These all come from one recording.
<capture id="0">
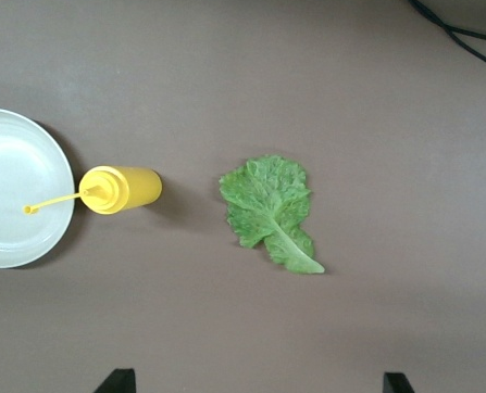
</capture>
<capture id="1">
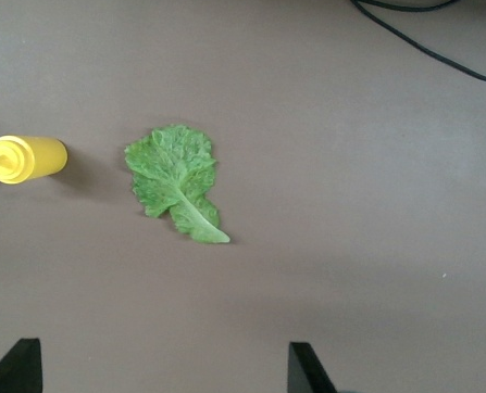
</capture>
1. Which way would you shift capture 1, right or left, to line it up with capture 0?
right
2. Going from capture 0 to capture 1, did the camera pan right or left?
right
